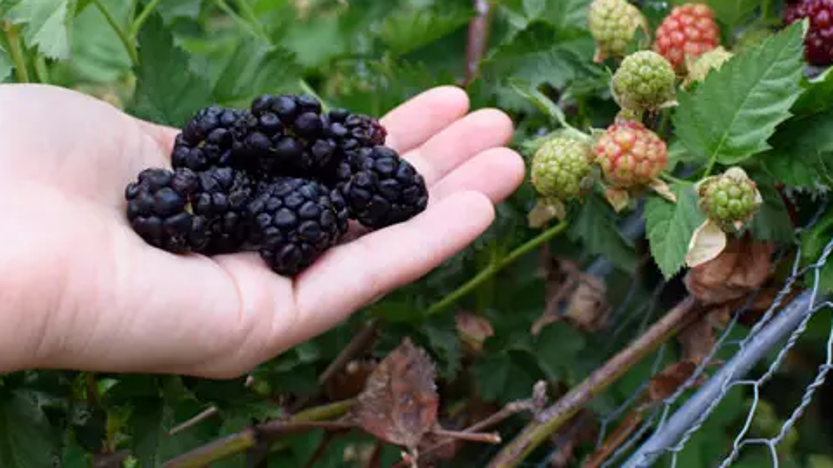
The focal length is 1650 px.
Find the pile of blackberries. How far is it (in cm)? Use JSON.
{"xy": [275, 182], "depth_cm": 43.0}
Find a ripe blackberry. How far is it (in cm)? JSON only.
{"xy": [295, 222], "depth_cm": 40.6}
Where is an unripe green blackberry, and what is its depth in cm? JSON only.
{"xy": [613, 25], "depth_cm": 44.7}
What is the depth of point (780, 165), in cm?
41.9
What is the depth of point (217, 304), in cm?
38.0
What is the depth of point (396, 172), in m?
0.423
